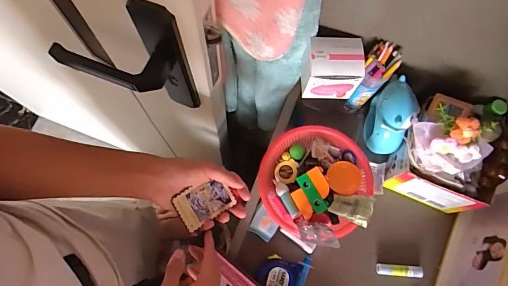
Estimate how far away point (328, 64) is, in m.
0.532
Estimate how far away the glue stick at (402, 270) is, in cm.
59.5
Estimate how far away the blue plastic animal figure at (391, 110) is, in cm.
60.2
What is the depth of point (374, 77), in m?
0.578
